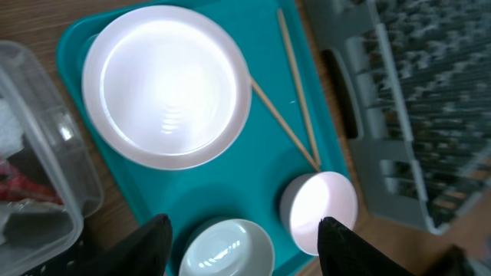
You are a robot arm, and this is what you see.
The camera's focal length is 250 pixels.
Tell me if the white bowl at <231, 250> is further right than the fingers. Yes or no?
No
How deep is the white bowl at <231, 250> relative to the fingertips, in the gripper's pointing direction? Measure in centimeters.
Approx. 16.9 centimeters
